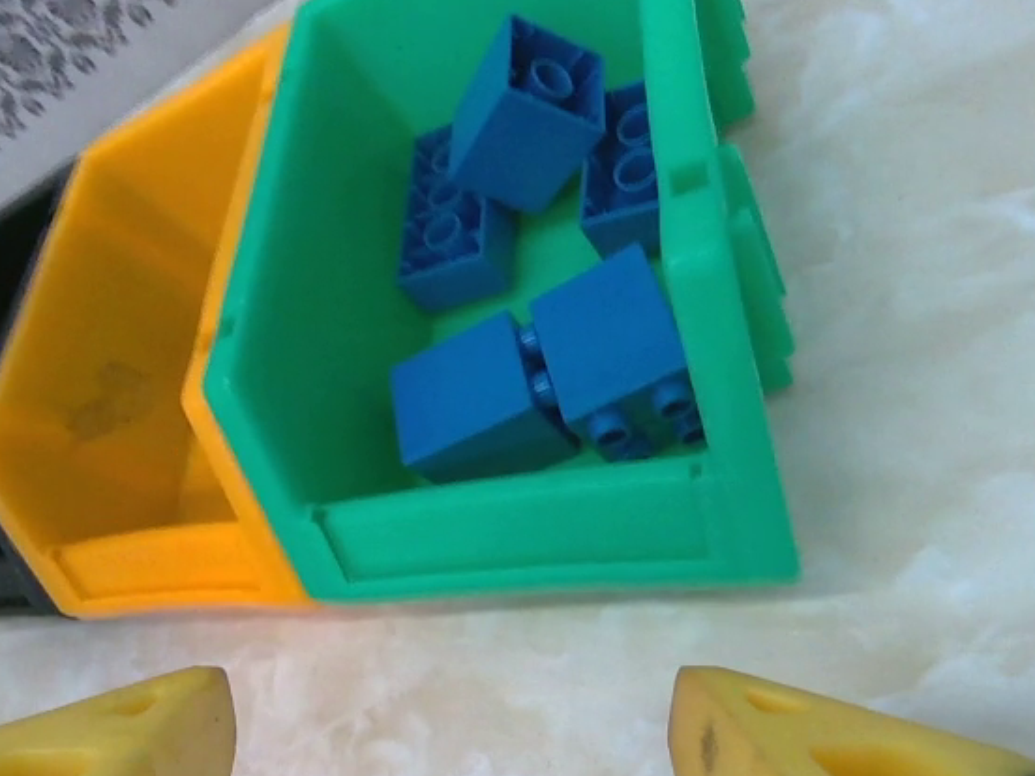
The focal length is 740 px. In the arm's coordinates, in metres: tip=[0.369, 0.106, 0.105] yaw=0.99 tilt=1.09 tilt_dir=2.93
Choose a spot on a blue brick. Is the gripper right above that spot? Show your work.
Blue brick: pixel (529, 122)
Going straight down, the gripper lands at: (696, 761)
Error right in the picture ≈ -0.001 m
Error up in the picture ≈ 0.156 m
Picture right, in the arm's axes = (cos(yaw), sin(yaw)) = (cos(0.99), sin(0.99)) = (0.549, 0.836)
Picture up, in the arm's axes = (-sin(yaw), cos(yaw)) = (-0.836, 0.549)
Move = error right × picture right + error up × picture up = -0.001 × (0.549, 0.836) + 0.156 × (-0.836, 0.549) = (-0.131, 0.085) m
New position = tip + move = (0.369, 0.106) + (-0.131, 0.085) = (0.238, 0.191) m
Length of the move = √((-0.131)² + 0.085²) = 0.156 m
Lined up (within 0.02 m)? 0.156 ≥ 0.02, so no
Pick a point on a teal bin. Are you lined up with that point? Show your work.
Teal bin: pixel (387, 44)
Going straight down, the gripper lands at: (696, 761)
Error right in the picture ≈ -0.040 m
Error up in the picture ≈ 0.205 m
Picture right, in the arm's axes = (cos(yaw), sin(yaw)) = (cos(0.99), sin(0.99)) = (0.549, 0.836)
Picture up, in the arm's axes = (-sin(yaw), cos(yaw)) = (-0.836, 0.549)
Move = error right × picture right + error up × picture up = -0.040 × (0.549, 0.836) + 0.205 × (-0.836, 0.549) = (-0.193, 0.079) m
New position = tip + move = (0.369, 0.106) + (-0.193, 0.079) = (0.176, 0.185) m
Length of the move = √((-0.193)² + 0.079²) = 0.209 m
Lined up (within 0.02 m)? 0.209 ≥ 0.02, so no
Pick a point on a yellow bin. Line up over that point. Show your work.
Yellow bin: pixel (83, 456)
Going straight down, the gripper lands at: (696, 761)
Error right in the picture ≈ -0.188 m
Error up in the picture ≈ 0.109 m
Picture right, in the arm's axes = (cos(yaw), sin(yaw)) = (cos(0.99), sin(0.99)) = (0.549, 0.836)
Picture up, in the arm's axes = (-sin(yaw), cos(yaw)) = (-0.836, 0.549)
Move = error right × picture right + error up × picture up = -0.188 × (0.549, 0.836) + 0.109 × (-0.836, 0.549) = (-0.194, -0.097) m
New position = tip + move = (0.369, 0.106) + (-0.194, -0.097) = (0.175, 0.009) m
Length of the move = √((-0.194)² + (-0.097)²) = 0.217 m
Already lined up (within 0.02 m)? 0.217 ≥ 0.02, so no
